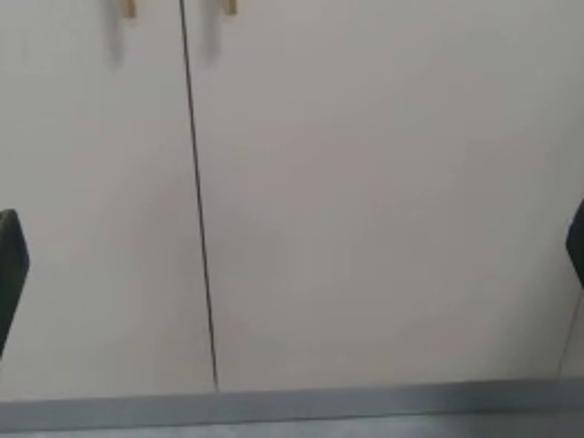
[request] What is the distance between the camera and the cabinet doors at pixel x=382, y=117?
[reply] It's roughly 68.1 centimetres from the lens.
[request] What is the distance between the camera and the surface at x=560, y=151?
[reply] It's roughly 71.7 centimetres from the lens.
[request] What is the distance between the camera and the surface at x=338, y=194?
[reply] It's roughly 72.2 centimetres from the lens.
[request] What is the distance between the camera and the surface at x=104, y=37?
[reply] It's roughly 61.9 centimetres from the lens.
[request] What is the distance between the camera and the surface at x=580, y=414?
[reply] It's roughly 96.1 centimetres from the lens.
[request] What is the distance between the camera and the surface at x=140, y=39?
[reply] It's roughly 62.3 centimetres from the lens.
